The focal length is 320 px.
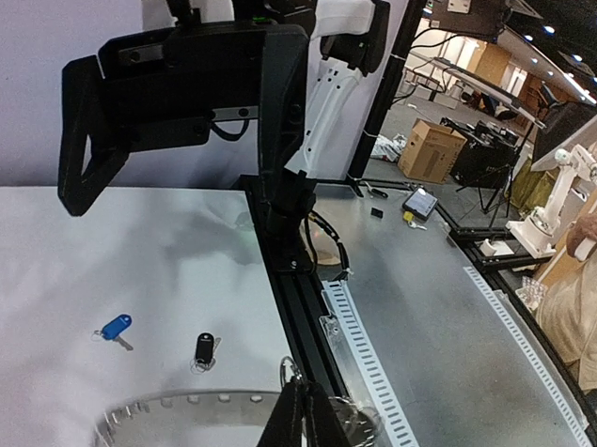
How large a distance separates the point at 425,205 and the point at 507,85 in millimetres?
4107

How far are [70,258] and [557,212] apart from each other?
1225 mm

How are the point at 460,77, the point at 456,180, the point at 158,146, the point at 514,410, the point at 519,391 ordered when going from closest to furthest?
1. the point at 158,146
2. the point at 514,410
3. the point at 519,391
4. the point at 460,77
5. the point at 456,180

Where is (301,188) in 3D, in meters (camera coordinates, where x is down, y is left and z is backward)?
(-0.056, -0.004, -0.508)

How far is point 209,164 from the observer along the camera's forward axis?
70.5 centimetres

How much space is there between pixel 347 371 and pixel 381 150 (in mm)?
2983

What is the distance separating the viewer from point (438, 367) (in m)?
0.448

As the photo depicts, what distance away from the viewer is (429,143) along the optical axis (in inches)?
109.67

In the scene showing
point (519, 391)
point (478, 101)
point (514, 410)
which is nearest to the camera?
point (514, 410)

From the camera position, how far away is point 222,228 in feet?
1.939

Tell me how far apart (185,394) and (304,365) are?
0.162m

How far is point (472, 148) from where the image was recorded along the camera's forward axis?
298.1cm

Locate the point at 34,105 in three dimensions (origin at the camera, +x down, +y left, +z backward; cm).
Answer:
(-24.4, 54.2, -47.7)

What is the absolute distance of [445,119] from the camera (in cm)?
331.3

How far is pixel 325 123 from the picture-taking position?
466 millimetres

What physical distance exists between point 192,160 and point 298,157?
307 mm

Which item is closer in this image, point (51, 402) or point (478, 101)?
point (51, 402)

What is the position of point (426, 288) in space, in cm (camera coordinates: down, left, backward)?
(12.7, -25.0, -58.9)

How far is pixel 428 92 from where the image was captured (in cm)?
72.7

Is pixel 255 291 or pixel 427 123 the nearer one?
pixel 255 291

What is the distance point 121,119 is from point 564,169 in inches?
45.56

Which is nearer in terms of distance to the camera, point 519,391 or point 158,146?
point 158,146

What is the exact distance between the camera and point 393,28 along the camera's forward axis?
59.8 centimetres
